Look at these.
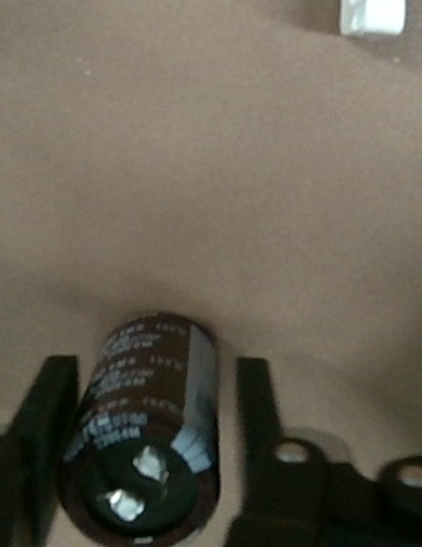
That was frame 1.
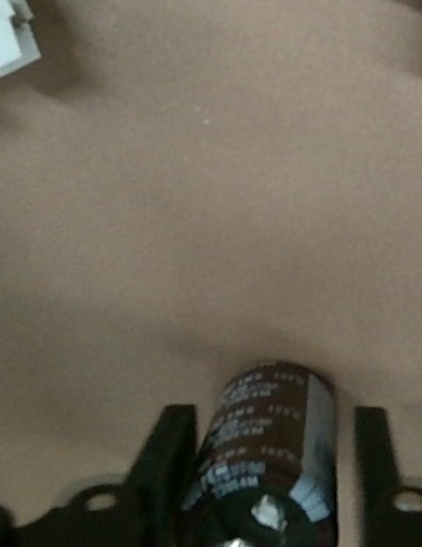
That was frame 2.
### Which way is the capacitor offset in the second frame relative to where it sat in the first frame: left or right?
right

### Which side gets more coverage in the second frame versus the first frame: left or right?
left

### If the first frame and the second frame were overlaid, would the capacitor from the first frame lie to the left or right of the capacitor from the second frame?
left

